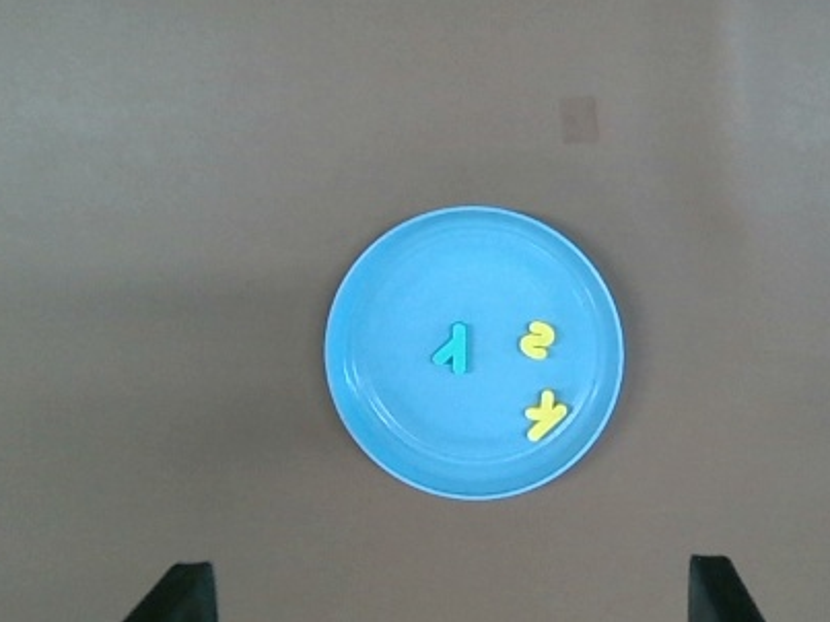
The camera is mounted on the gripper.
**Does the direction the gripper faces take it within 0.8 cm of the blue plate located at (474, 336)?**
no

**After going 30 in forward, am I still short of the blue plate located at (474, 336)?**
no

